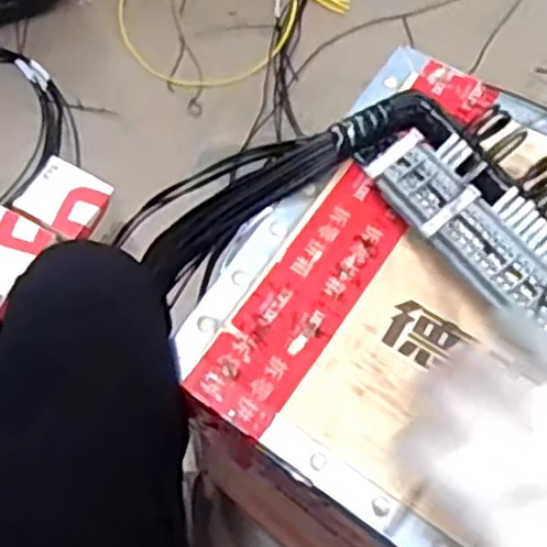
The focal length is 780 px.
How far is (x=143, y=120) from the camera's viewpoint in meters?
1.100

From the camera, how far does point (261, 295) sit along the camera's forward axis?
1.758 feet

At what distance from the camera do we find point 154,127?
109.1cm

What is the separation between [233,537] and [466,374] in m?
0.558

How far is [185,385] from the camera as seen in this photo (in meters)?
0.503

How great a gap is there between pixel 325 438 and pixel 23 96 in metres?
0.785

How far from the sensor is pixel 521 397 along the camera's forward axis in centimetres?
34.4

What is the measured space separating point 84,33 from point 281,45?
30.7 cm

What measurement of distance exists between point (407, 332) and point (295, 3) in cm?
80.3

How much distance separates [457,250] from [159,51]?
0.771 meters

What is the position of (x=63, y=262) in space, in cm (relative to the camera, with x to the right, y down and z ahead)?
(-13.3, -0.7, 48.5)

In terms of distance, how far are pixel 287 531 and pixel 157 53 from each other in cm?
73.7

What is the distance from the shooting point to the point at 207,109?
3.637ft

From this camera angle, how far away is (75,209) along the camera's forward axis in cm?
92.1

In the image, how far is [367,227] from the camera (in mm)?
561

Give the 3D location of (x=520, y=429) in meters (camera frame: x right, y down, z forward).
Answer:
(0.101, 0.063, 0.343)

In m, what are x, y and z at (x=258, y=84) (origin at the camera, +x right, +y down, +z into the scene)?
(-0.023, -0.279, 1.119)

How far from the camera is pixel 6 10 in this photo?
1111 mm

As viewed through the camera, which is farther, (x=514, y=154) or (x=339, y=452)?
(x=514, y=154)

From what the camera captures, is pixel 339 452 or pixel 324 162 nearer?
pixel 339 452
